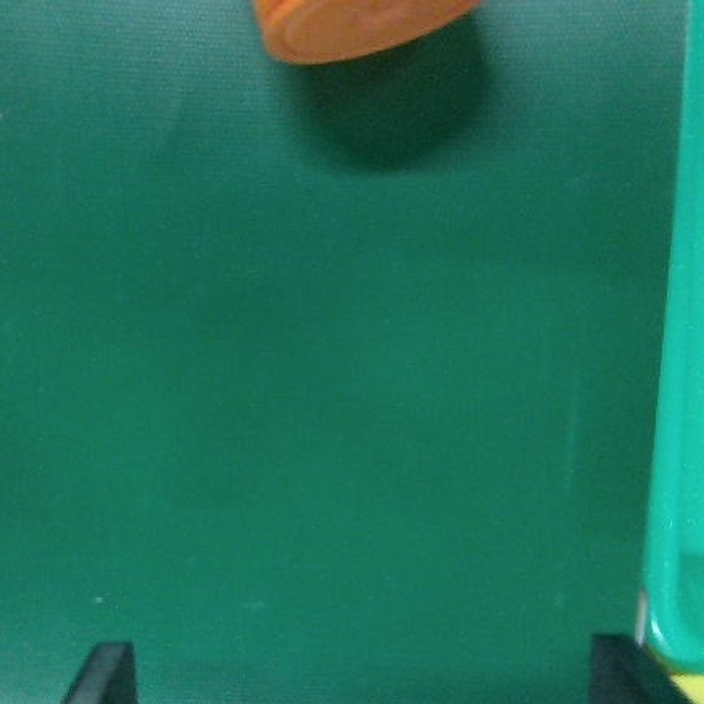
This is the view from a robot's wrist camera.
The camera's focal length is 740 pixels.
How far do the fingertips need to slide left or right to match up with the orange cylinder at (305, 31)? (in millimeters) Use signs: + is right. -12
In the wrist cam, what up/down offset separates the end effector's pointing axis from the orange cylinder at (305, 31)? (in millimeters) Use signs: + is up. 129
